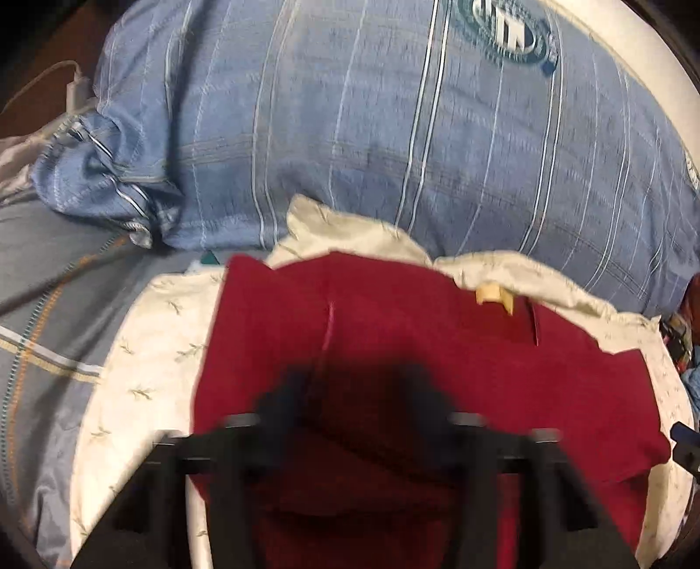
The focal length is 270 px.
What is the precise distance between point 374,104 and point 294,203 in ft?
0.411

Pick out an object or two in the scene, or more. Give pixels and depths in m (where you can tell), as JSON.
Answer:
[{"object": "large blue striped pillow", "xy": [394, 131], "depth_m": 0.219}, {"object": "white charger cable", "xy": [72, 83]}, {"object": "tan label", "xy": [492, 296], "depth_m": 0.222}, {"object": "dark red garment", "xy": [394, 333]}, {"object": "cream patterned pillow", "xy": [145, 350], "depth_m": 0.158}]

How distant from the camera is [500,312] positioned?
0.718 ft

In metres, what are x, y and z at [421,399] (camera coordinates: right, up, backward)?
(0.023, -0.033, -0.083)

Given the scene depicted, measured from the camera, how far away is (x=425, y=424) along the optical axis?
74 mm

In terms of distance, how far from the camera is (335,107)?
8.22 inches

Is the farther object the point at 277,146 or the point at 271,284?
the point at 277,146

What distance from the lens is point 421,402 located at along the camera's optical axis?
0.082 metres

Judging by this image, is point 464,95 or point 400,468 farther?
point 464,95

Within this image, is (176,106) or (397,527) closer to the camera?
(397,527)

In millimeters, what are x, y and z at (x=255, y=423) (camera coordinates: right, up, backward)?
(-28, -37, -71)

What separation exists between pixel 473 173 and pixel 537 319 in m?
0.160

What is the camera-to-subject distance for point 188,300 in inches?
7.63

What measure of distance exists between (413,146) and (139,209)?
28.0 cm

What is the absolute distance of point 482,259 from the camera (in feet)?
0.899

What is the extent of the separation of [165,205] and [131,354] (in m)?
0.170

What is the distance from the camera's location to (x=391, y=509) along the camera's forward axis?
91 mm

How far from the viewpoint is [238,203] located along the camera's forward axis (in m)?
0.255
